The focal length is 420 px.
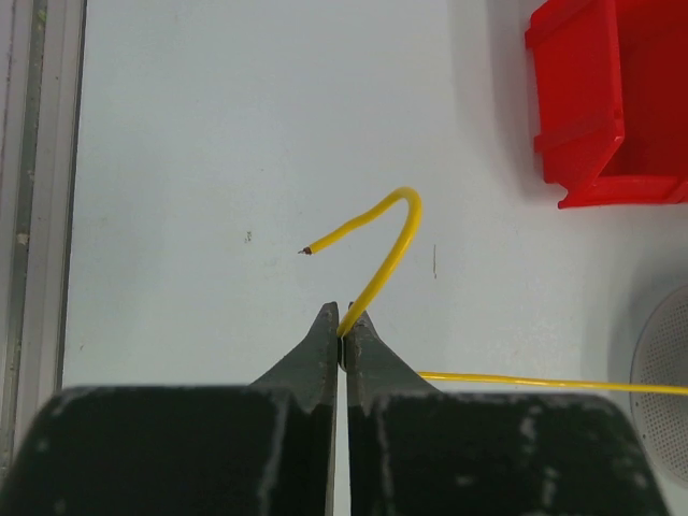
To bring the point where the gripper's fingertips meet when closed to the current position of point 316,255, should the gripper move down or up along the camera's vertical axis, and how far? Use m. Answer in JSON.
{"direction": "up", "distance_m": 0.022}

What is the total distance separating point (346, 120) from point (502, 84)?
141mm

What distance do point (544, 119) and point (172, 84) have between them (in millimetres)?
287

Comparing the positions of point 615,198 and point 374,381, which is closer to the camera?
point 374,381

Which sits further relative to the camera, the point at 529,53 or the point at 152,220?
the point at 529,53

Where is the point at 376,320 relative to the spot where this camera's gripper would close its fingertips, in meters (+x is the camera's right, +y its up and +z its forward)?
(0.023, -0.025, 0.154)

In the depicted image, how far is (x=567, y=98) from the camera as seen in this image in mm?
320

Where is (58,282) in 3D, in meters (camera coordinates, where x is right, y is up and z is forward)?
(-0.174, -0.013, 0.250)

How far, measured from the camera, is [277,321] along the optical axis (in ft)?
0.928

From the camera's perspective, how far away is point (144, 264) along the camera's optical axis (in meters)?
0.260

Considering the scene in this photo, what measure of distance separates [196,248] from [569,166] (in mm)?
280

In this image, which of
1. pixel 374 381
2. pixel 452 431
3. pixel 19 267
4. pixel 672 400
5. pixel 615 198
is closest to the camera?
pixel 452 431

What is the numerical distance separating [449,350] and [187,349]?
188 millimetres

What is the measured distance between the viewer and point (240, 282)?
276mm

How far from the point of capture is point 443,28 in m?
0.327

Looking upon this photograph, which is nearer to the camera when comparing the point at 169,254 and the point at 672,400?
the point at 169,254

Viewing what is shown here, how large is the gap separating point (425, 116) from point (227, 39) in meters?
0.150

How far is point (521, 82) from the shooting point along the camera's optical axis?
347mm

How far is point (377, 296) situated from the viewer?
11.99 inches

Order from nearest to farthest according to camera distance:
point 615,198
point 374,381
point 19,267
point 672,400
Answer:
1. point 374,381
2. point 19,267
3. point 615,198
4. point 672,400

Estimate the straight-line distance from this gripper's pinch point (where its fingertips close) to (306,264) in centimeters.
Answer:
14.3

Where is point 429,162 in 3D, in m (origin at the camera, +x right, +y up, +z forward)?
(0.062, 0.075, 0.320)

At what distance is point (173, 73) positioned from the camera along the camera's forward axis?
0.267 metres

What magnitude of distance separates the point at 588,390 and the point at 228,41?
1.291 ft

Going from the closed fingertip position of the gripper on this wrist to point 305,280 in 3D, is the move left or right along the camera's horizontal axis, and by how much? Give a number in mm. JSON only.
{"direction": "left", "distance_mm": 27}

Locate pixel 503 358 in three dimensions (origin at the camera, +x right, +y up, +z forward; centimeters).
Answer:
(12.4, -7.8, 33.4)

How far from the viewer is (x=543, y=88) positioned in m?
0.345
